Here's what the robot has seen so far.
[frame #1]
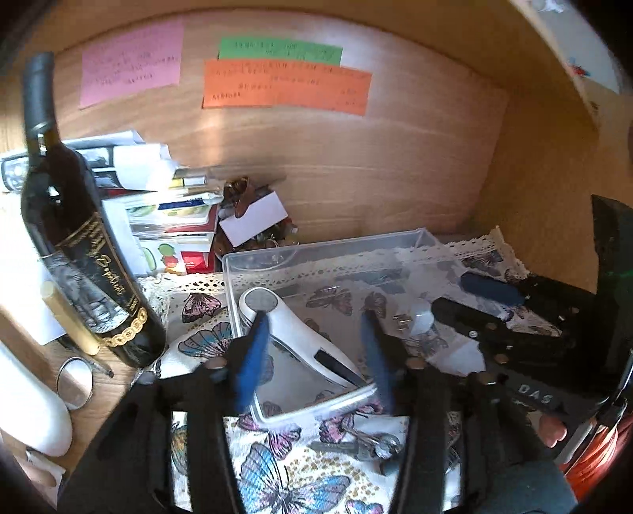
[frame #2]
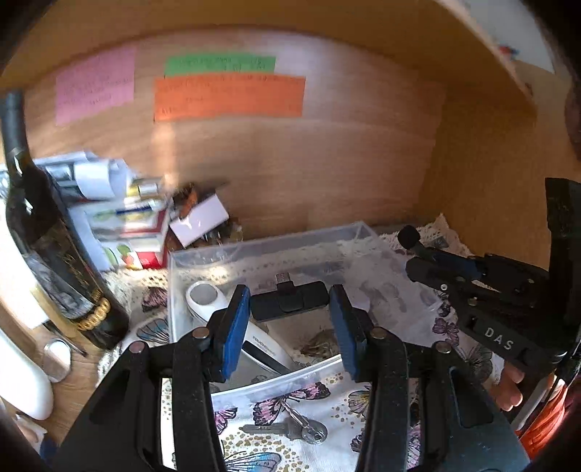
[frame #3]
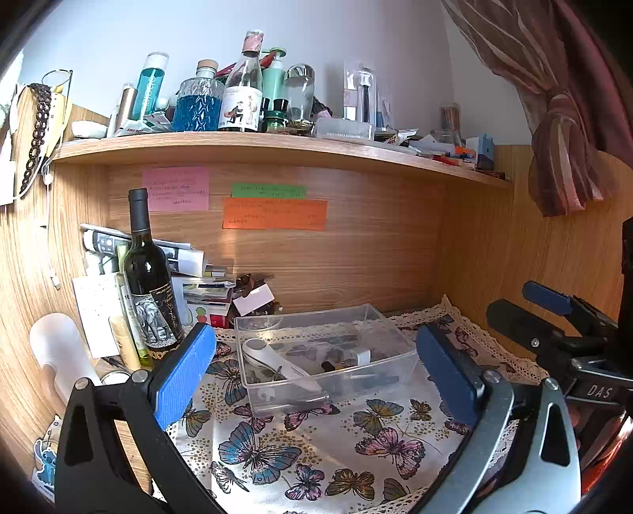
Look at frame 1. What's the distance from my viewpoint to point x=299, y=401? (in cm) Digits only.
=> 18.6
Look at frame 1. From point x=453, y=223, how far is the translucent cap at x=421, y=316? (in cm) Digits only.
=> 32.3
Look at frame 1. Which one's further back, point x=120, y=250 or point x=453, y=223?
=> point x=453, y=223
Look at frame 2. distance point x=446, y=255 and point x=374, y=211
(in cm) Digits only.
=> 29.9
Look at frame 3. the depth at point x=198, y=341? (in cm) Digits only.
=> 9.1
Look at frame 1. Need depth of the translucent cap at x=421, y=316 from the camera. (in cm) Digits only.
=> 23.3
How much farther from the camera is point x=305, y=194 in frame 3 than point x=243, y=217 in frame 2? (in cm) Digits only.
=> 10.9
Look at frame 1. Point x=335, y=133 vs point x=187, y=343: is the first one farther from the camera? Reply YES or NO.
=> YES
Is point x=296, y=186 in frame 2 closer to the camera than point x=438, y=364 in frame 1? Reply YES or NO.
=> NO
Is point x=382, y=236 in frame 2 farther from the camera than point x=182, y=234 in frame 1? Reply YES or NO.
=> YES
